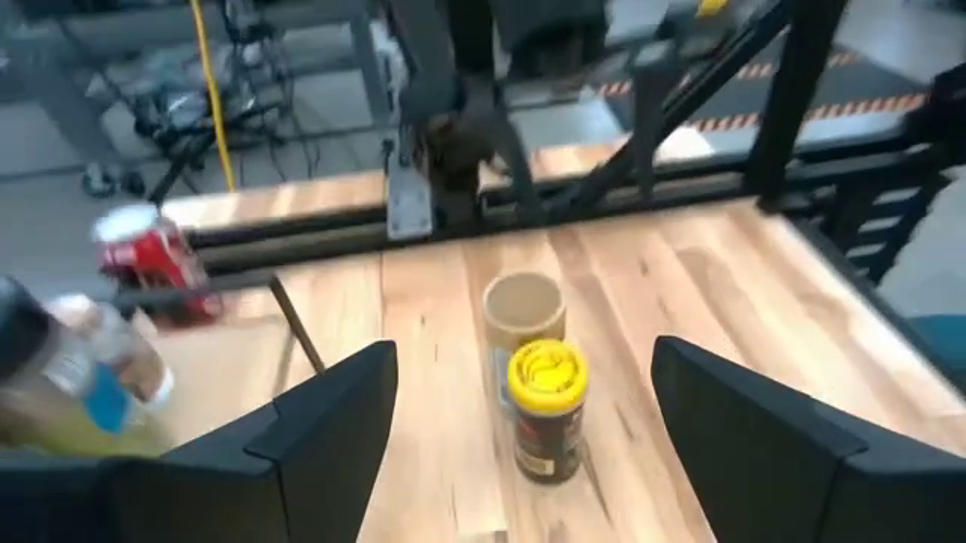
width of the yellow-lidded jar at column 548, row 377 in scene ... 4.0 cm
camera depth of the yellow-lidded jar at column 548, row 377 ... 29.0 cm
